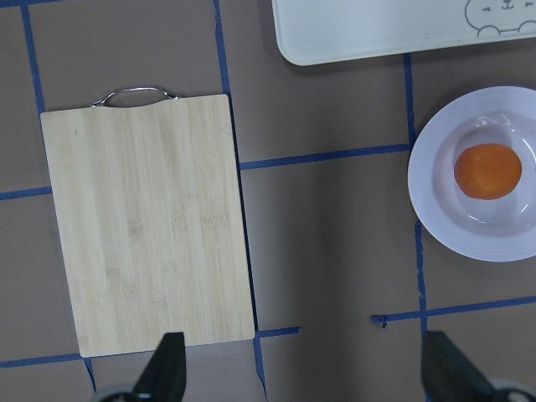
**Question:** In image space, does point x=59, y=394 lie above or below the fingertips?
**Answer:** Below.

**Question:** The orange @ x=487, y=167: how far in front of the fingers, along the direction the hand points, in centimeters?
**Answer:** Approx. 32.1 cm.

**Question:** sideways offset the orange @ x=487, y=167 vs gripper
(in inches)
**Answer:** Right: 9.8 in.

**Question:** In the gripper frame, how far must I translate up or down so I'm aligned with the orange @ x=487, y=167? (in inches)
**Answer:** Up: 2.5 in.

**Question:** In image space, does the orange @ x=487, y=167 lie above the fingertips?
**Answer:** Yes.

